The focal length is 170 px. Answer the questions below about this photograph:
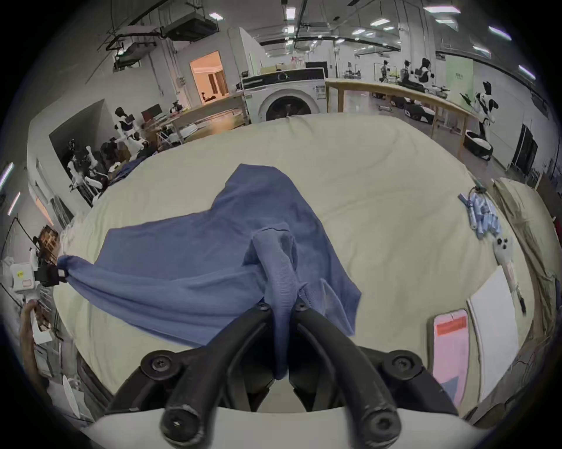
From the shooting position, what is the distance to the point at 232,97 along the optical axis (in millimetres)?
981

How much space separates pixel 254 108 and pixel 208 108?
0.421 metres

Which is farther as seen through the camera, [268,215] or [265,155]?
[265,155]

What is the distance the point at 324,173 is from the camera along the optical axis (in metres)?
0.355

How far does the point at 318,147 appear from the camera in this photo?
1.455 ft

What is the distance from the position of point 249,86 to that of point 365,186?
3.727 ft

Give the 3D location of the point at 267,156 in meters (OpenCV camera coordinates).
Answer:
(-0.037, -0.193, 0.448)

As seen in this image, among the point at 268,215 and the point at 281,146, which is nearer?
the point at 268,215

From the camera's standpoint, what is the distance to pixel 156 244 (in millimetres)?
291

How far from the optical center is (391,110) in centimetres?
279.0

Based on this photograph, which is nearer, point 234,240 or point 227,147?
point 234,240

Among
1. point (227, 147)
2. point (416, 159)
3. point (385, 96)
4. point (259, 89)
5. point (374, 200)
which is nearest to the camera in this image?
point (374, 200)

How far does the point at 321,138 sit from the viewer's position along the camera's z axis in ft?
1.599

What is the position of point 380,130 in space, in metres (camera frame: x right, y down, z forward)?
(0.390, -0.370, 0.510)

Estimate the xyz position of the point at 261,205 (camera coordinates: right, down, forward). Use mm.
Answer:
(-35, -33, 290)

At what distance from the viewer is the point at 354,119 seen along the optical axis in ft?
2.015

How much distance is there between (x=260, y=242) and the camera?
0.140m

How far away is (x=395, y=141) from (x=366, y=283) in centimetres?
51.6

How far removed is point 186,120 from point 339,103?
1.303 m

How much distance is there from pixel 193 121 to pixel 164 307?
62.68 inches

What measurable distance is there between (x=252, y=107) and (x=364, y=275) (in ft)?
4.197

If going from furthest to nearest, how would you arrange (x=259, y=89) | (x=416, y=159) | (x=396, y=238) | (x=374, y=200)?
1. (x=259, y=89)
2. (x=416, y=159)
3. (x=374, y=200)
4. (x=396, y=238)

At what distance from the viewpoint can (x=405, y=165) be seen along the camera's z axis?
345 millimetres
